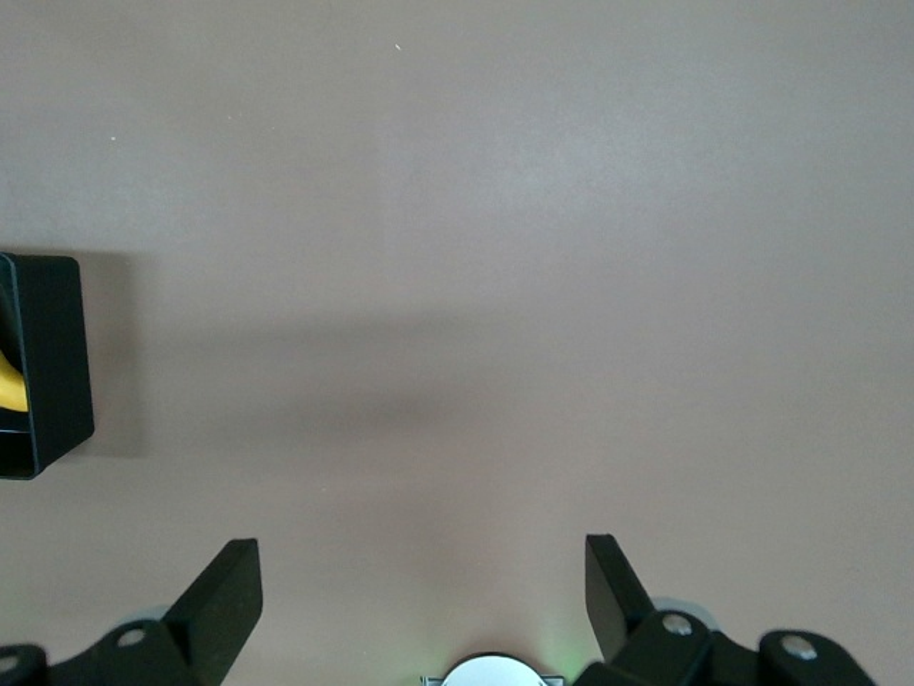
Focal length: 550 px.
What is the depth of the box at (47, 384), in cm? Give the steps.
Real size ≈ 23.5 cm
Endpoints: (47, 256), (47, 466)
Size in pixels = 466 - 256 = 210 px
Depth = focal length · real size / size in pixels = 550 · 23.5 / 210 = 61.5 cm
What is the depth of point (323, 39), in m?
0.578
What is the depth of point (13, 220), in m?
0.640
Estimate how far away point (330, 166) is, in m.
0.607
